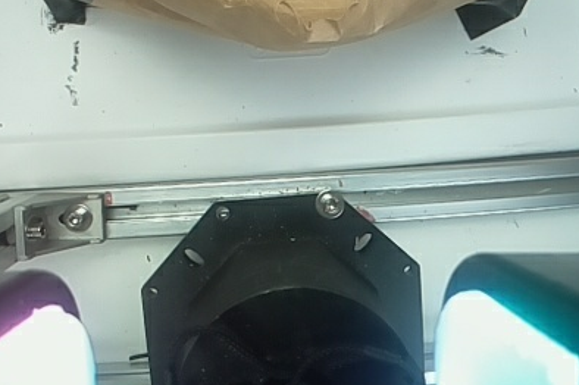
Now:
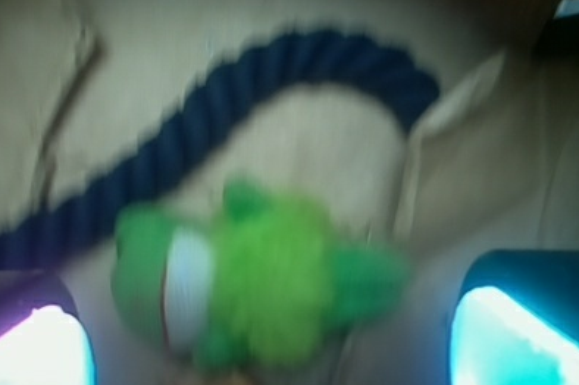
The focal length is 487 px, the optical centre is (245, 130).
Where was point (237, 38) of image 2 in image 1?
out of view
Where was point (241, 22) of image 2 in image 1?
out of view
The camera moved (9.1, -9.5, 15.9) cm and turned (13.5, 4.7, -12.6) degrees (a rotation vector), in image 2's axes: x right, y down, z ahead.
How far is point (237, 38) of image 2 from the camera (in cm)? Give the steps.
Same point in image 1: out of view, so can't triangulate
Depth ≈ 15.8 cm
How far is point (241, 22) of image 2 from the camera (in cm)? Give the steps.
Same point in image 1: out of view, so can't triangulate
Depth ≈ 15.8 cm
